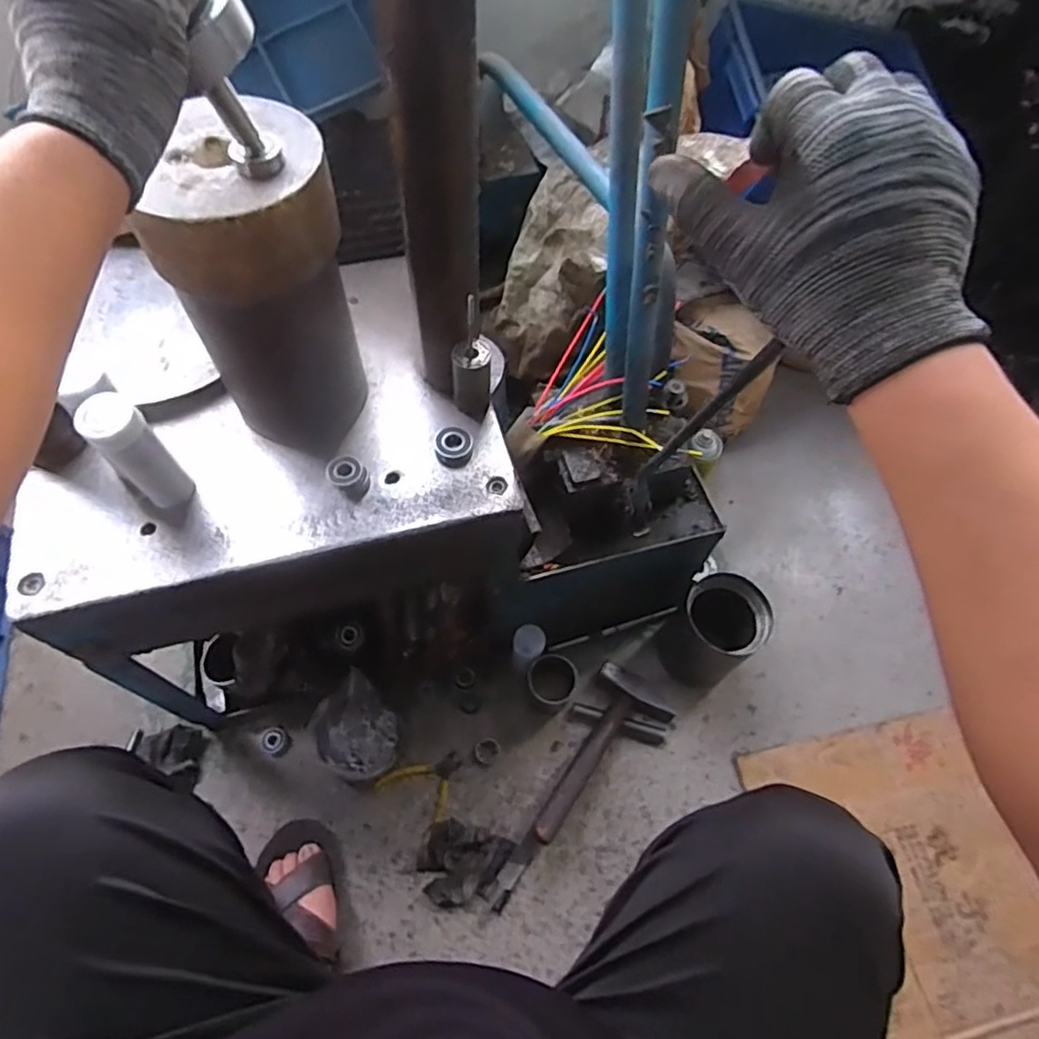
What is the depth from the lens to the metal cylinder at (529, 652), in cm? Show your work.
Opposite edges: (526, 624), (525, 672)
Physical span across the line of sight ≈ 7.2 cm
Span in pixels = √((526 − 525)² + (672 − 624)²) = 48 px
Focal length ≈ 630 px
Depth = focal length × physical span ÷ span in pixels = 630 × 7.2 ÷ 48 = 94.5 cm
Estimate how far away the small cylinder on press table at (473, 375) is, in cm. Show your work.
Opposite edges: (476, 340), (476, 420)
Physical span across the line of sight ≈ 8.1 cm
Span in pixels = 420 − 340 = 80 px
Depth = focal length × physical span ÷ span in pixels = 630 × 8.1 ÷ 80 = 63.8 cm
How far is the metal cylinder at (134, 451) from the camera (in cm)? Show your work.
Opposite edges: (85, 399), (187, 504)
Physical span across the line of sight ≈ 12.6 cm
Span in pixels = √((187 − 85)² + (504 − 399)²) = 146 px
Depth = focal length × physical span ÷ span in pixels = 630 × 12.6 ÷ 146 = 54.4 cm
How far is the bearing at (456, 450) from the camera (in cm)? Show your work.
Opposite edges: (454, 426), (454, 468)
Physical span across the line of sight ≈ 4.2 cm
Span in pixels = 468 − 426 = 42 px
Depth = focal length × physical span ÷ span in pixels = 630 × 4.2 ÷ 42 = 63.0 cm
